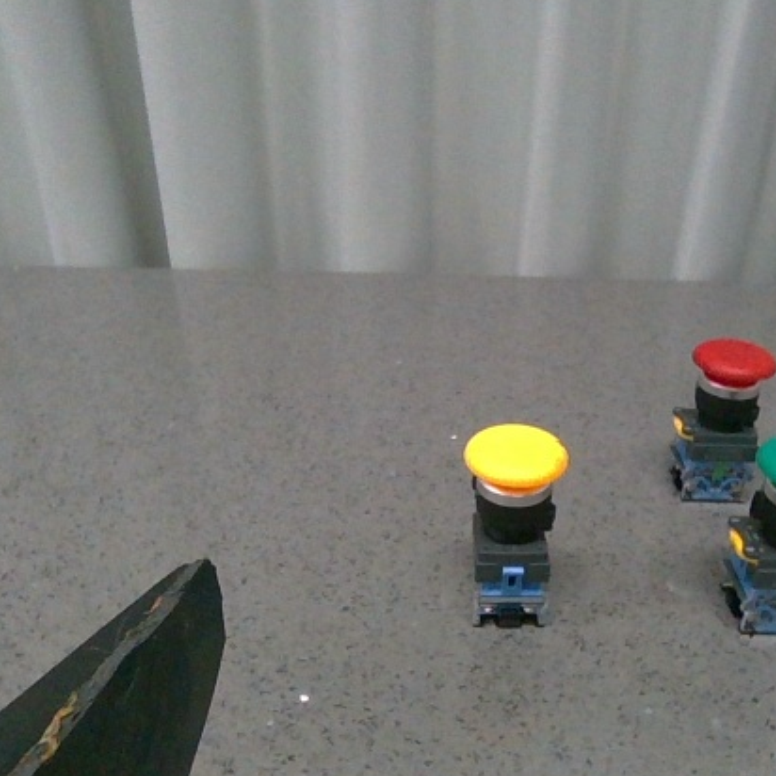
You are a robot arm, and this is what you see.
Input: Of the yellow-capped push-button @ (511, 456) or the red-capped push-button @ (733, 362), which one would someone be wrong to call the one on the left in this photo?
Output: The red-capped push-button
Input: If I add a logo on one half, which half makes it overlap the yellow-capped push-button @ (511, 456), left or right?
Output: Right
